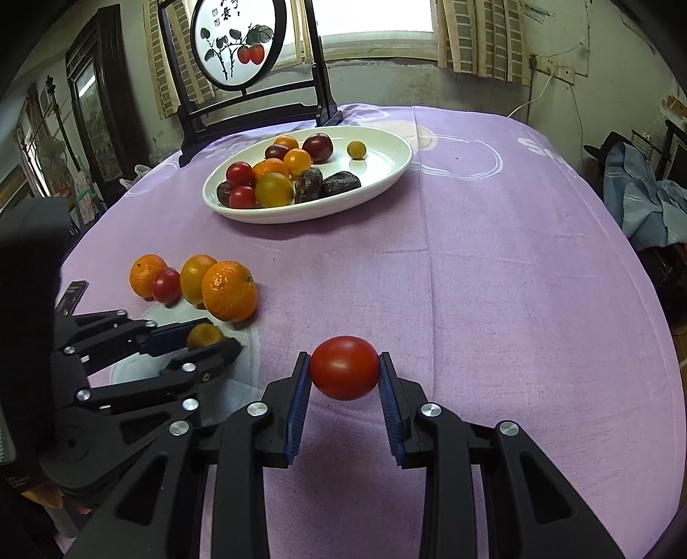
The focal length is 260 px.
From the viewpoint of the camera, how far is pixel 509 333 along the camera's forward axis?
0.146 m

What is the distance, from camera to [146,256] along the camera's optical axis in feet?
0.669

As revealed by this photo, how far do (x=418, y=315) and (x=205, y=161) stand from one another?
0.496 m

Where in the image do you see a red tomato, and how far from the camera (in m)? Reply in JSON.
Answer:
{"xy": [345, 368], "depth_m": 0.106}

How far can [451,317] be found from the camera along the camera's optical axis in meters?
0.162

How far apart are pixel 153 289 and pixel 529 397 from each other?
29.2 centimetres

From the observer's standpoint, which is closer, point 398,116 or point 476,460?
point 476,460

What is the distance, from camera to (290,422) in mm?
76

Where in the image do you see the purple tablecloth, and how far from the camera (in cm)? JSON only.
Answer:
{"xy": [494, 301], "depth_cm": 16.3}

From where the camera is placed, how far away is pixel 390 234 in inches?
8.70

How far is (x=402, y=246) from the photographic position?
21.0cm

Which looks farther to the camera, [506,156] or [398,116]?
[398,116]

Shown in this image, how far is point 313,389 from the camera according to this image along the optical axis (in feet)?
0.472

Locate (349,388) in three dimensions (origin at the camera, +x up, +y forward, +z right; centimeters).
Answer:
(-4.0, 10.6, 0.2)

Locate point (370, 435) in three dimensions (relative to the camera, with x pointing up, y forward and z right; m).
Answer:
(-0.074, 0.124, 0.014)

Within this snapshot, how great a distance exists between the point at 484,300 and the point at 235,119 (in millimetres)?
587

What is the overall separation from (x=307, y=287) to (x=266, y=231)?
8.8cm

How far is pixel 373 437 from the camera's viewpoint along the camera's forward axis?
12.3cm

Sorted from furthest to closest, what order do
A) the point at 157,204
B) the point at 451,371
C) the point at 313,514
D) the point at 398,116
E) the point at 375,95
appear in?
1. the point at 375,95
2. the point at 398,116
3. the point at 157,204
4. the point at 451,371
5. the point at 313,514
